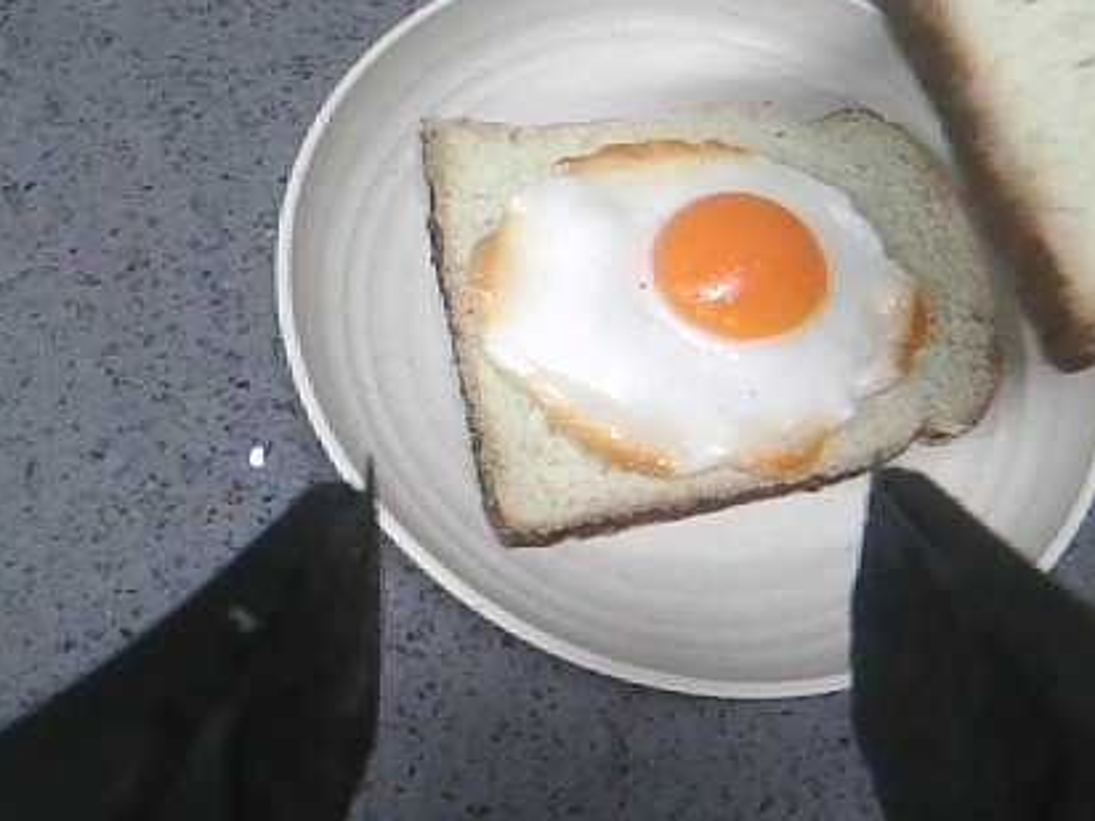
**Question:** Panning which way, left or right, would be a mistake if you want the white dish located at [726, 604] centred in the shot?
**Answer:** left

**Question:** Would the NumPy slice img[:, :img.shape[1] // 2] include the part of the white dish located at [726, 604]?
**Answer:** no

